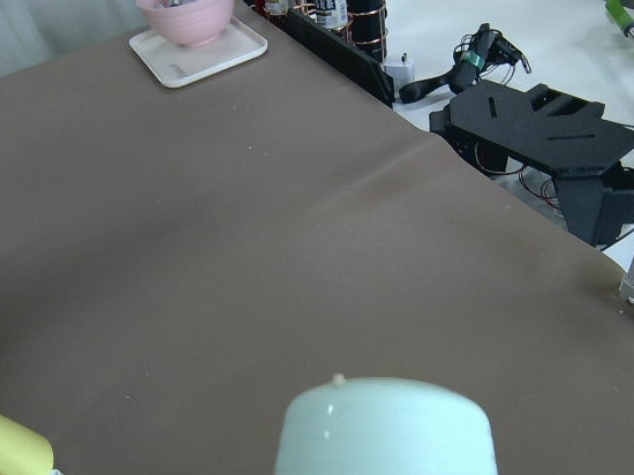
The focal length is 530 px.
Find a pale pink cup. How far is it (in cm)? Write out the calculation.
Location: (194, 23)
Edges: (150, 23), (227, 23)
Size in the image = 227 − 150 = 77 px
True size ≈ 14.9 cm
Depth = focal length × true size ÷ size in the image = 530 × 14.9 ÷ 77 = 102.6 cm
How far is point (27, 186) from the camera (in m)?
0.826
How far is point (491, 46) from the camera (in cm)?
90.3
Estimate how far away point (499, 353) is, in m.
0.488
